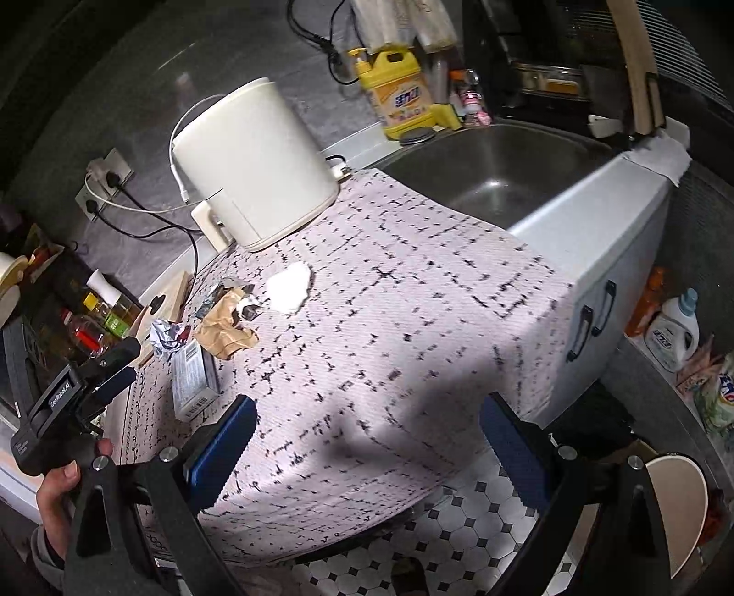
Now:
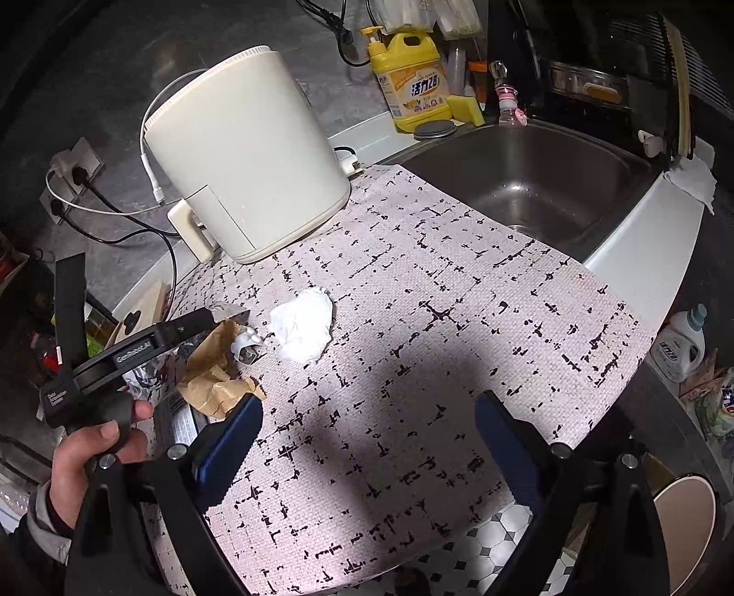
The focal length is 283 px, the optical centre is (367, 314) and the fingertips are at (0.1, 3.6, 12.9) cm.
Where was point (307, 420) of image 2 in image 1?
[283, 352]
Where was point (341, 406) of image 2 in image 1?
[308, 340]
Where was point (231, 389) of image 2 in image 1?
[233, 335]
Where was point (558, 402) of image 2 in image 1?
[465, 330]
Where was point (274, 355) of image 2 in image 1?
[268, 313]
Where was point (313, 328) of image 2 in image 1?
[295, 289]
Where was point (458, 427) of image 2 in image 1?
[384, 349]
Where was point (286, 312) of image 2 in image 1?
[277, 279]
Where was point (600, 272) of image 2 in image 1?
[523, 235]
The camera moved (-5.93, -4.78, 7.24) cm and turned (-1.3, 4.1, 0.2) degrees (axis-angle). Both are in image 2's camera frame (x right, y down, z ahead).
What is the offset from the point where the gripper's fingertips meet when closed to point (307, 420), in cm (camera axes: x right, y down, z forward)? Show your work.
In image 1: (283, 352)
Lens distortion: too large to triangulate
Estimated depth ≈ 20.2 cm
Right of the camera ≈ -4.6 cm
Down from the camera ≈ 8.1 cm
Offset = (right, down, depth) - fingertips = (-4.6, 8.1, 20.2) - (0.1, 3.6, 12.9) = (-4.7, 4.5, 7.3) cm
Between the fingers? no
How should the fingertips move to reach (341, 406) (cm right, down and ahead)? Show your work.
In image 1: (308, 340)
Lens distortion: small
With the camera's turn undone = (308, 340) rotated by (1.3, -4.1, -0.2) degrees = (287, 334)
Shift in y = 334 - 406 = -72 px
Pixels from centre = 334 - 314 = 20 px
Depth = (focal length × move down - pixels from centre × move ahead) / shift = (283 × (-4.78) - 20 × 7.24) / (-72) = (-1352.74 - 144.8) / (-72) = -1497.54 / (-72) = 20.8 cm
Right of the camera ≈ -1.9 cm
Down from the camera ≈ 7.1 cm
Offset = (right, down, depth) - fingertips = (-1.9, 7.1, 20.8) - (0.1, 3.6, 12.9) = (-2.0, 3.5, 7.9) cm
Between the fingers? no
